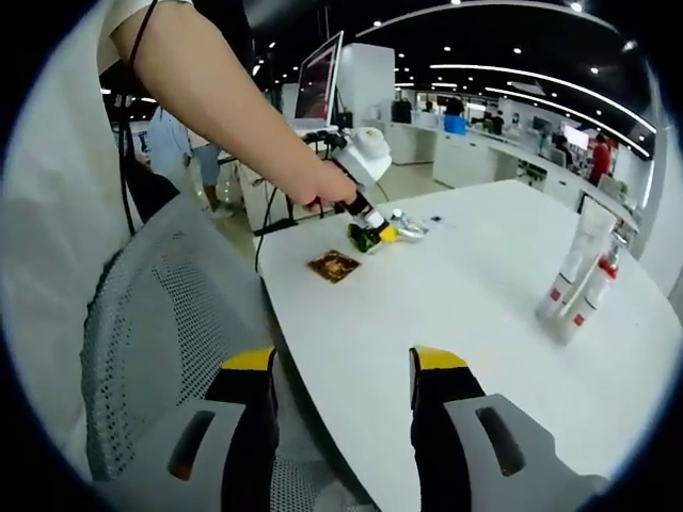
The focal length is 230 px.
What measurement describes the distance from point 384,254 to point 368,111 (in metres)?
4.317

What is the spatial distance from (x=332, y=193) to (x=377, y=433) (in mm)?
283

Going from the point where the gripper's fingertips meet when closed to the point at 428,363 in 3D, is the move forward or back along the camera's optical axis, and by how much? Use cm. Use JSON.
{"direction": "back", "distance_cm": 4.3}

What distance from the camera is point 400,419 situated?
16.3 centimetres

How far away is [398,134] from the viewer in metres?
3.168

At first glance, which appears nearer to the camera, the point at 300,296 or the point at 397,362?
the point at 397,362

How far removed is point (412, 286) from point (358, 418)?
0.643 feet

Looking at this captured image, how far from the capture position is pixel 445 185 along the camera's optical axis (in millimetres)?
2684

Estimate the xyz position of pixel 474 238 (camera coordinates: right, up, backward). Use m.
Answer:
(0.267, 0.027, -0.406)

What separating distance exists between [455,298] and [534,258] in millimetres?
250

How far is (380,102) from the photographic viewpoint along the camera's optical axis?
12.022 feet

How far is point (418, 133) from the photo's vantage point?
3.110 meters

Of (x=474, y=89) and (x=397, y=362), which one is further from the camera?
(x=474, y=89)

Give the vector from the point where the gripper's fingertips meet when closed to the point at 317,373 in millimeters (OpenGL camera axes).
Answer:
(-38, -72, -81)

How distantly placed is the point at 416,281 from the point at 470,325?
0.341ft

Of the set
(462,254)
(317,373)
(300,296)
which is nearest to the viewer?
(317,373)

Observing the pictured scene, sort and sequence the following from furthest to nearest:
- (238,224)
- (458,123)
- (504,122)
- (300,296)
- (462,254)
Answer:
(504,122), (458,123), (238,224), (462,254), (300,296)

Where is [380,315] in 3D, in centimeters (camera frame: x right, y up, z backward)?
(4.6, -7.9, -27.1)

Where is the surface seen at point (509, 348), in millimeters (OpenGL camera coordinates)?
(207, -121, -205)

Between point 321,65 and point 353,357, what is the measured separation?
0.608m

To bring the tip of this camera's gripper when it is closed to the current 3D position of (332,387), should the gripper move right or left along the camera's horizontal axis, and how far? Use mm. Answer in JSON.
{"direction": "left", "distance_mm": 22}

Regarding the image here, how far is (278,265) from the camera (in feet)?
1.167

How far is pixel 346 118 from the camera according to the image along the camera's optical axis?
3869 mm

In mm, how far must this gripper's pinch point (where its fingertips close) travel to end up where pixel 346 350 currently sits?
117

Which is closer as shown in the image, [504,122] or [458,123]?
[458,123]

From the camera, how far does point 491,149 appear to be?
195.4 cm

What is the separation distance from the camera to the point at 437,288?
11.88 inches
